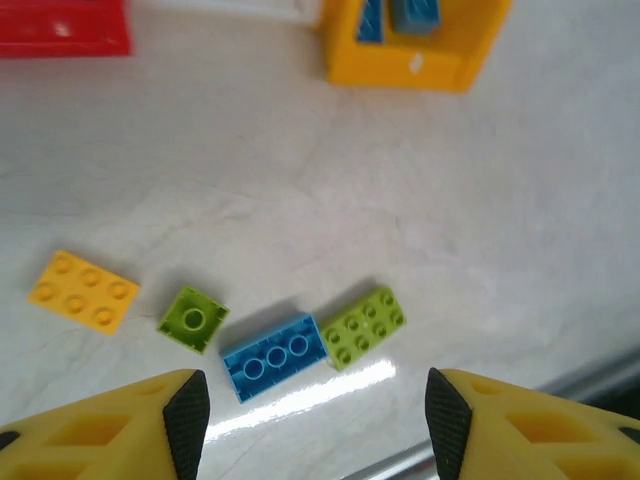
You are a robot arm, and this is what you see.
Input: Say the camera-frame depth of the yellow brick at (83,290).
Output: About 21.7 cm.
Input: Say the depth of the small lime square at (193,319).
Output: About 23.8 cm.
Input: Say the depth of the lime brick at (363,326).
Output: About 27.5 cm.
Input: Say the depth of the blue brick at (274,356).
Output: About 25.5 cm.
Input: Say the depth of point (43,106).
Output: About 23.3 cm.
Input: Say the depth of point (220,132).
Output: About 26.9 cm.
